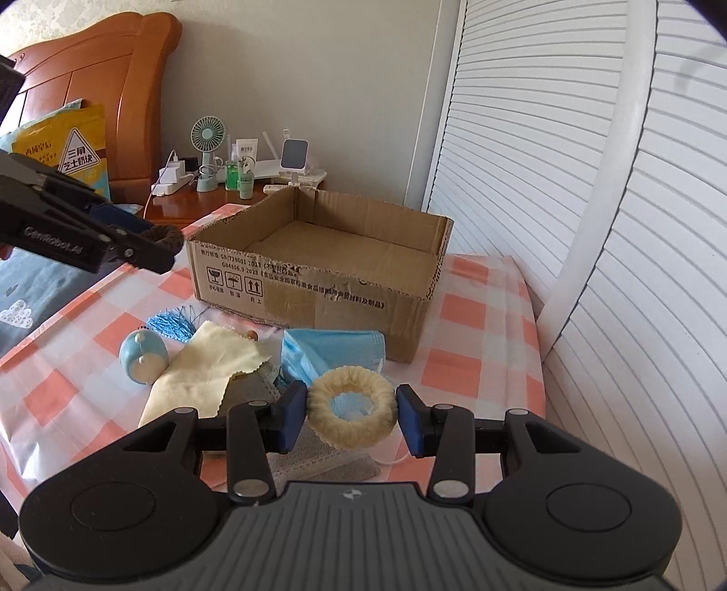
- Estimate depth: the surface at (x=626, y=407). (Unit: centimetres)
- about 25cm
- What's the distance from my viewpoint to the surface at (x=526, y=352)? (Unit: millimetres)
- about 345mm
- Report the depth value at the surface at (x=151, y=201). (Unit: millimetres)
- about 747mm
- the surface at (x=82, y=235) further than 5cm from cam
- yes
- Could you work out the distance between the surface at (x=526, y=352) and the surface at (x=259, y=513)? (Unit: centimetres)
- about 36cm
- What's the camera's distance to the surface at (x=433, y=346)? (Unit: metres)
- about 0.34m
